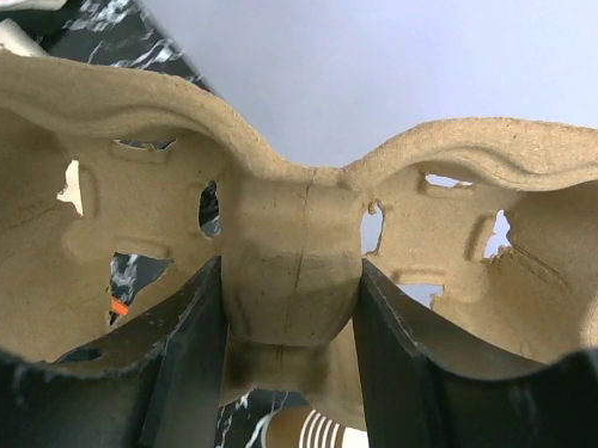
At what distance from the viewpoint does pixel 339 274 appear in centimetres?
12.2

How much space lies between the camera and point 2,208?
5.33 inches

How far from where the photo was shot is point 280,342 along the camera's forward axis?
0.133 m

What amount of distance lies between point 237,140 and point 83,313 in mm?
91

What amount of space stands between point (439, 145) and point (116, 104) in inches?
2.89

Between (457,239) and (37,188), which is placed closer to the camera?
(37,188)

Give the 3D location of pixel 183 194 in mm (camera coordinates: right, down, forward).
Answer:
(-38, -10, 154)

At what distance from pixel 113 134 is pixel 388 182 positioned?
0.282ft

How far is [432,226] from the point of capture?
0.162 m

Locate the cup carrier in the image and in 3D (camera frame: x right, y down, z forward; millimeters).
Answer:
(52, 163), at (-77, -19, 144)

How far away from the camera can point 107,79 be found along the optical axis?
0.322 ft

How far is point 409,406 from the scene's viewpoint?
0.244 feet

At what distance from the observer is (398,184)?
0.153 m

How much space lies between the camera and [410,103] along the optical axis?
0.503m

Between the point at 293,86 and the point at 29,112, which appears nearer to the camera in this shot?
the point at 29,112

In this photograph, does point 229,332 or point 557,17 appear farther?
point 557,17

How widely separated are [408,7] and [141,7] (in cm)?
35.7

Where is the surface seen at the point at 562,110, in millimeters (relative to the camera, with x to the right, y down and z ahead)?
(246, -106, 431)
